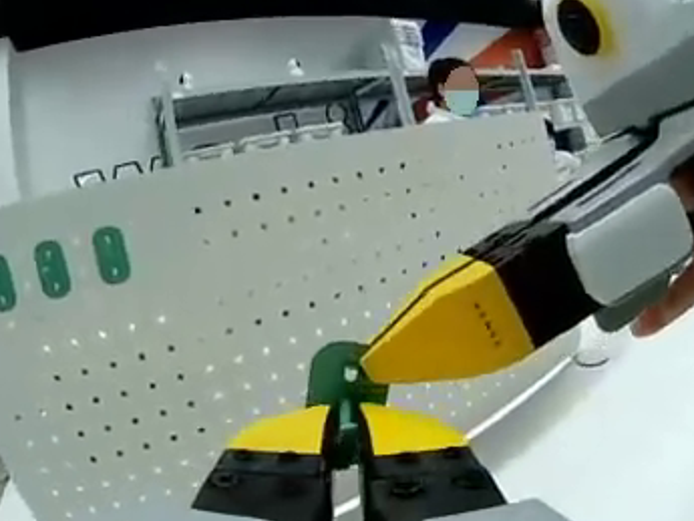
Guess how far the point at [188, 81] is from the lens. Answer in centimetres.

The camera is 201.7 cm from the point at [188, 81].

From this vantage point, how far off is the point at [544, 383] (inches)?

Around 21.1 in.

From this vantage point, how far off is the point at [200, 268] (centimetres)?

That's 33.0 cm.

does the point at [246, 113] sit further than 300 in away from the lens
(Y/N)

N

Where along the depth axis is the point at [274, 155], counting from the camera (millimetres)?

356 mm or so.

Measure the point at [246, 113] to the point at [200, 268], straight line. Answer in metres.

I get 2.609 m.

